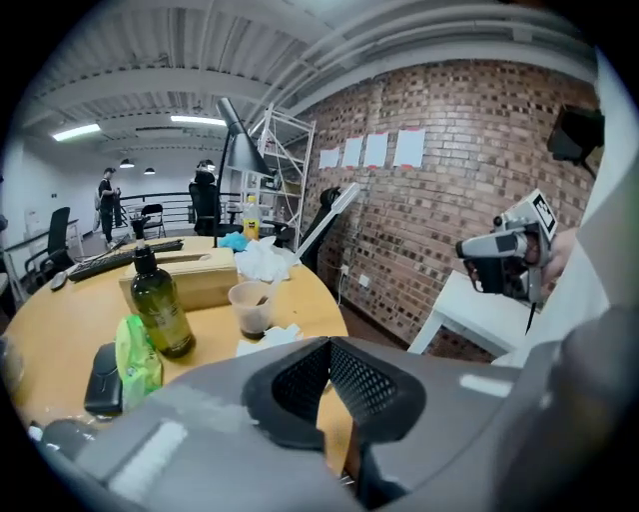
The surface at (353, 269) and the surface at (324, 287): distance?
(A) 103.5 cm
(B) 68.6 cm

A

Say which is nearer to the lens: the surface at (452, 261) or the surface at (374, 192).
(A) the surface at (452, 261)
(B) the surface at (374, 192)

A

Which is further into the scene, the surface at (447, 345) or the surface at (362, 182)?
(A) the surface at (362, 182)
(B) the surface at (447, 345)

A

What's the distance from my viewpoint to the surface at (353, 269)?
(A) 341.8 cm
(B) 140.5 cm
(C) 219.1 cm

B

Camera distance of the surface at (408, 169)?
(A) 90.4 cm
(B) 51.7 cm

A

